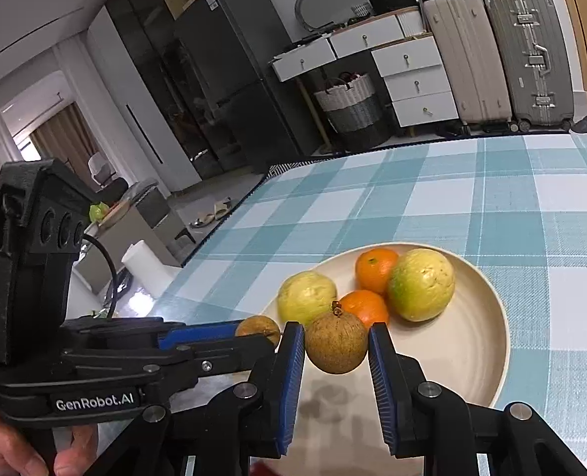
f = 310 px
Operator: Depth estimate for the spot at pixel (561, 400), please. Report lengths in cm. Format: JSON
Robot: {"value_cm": 10.7}
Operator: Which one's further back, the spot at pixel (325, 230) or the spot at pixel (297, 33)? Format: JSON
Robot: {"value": "spot at pixel (297, 33)"}
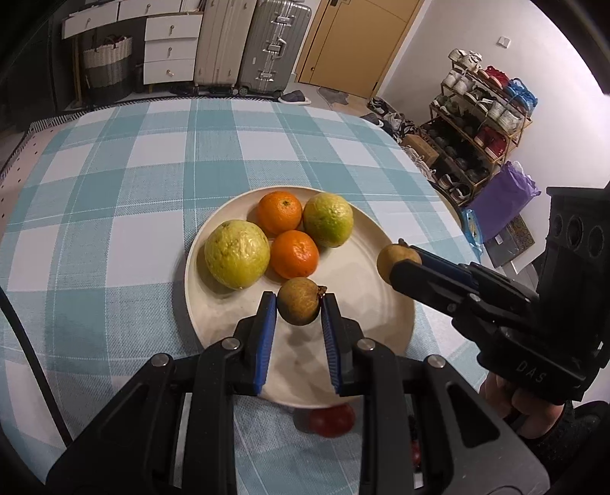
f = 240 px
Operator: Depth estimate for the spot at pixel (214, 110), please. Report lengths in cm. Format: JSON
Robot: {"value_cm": 36.7}
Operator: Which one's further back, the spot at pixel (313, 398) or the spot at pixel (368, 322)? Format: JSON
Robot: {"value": "spot at pixel (368, 322)"}
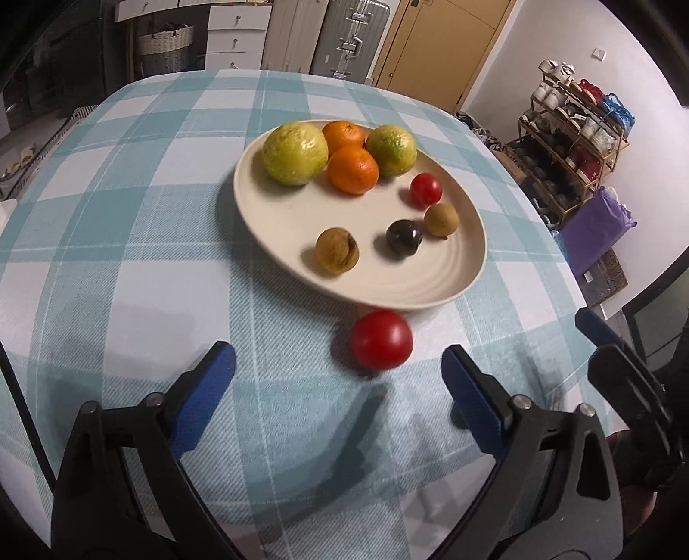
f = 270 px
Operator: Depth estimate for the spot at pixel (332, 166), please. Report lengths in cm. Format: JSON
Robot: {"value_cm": 21.4}
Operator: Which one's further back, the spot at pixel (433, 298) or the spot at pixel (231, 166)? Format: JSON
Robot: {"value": "spot at pixel (231, 166)"}
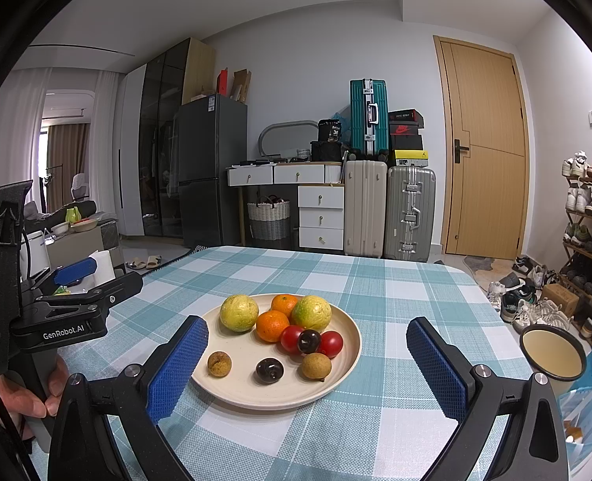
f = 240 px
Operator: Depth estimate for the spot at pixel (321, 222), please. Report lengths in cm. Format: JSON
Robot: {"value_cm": 188.3}
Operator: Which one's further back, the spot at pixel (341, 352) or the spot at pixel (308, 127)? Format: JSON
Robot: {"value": "spot at pixel (308, 127)"}
